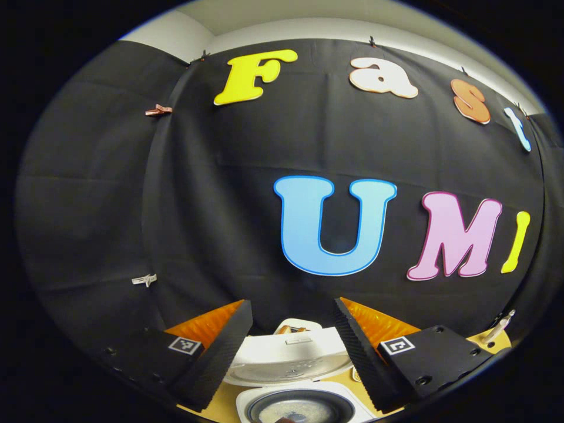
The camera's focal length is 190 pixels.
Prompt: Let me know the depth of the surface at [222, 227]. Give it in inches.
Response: 22.0 in

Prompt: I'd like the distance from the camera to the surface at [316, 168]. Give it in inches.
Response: 19.8 in

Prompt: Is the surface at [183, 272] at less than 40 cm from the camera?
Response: nope

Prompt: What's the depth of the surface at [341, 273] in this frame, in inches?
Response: 18.9 in

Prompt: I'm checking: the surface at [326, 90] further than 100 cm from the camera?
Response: nope

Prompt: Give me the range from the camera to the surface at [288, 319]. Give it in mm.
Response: 500 mm

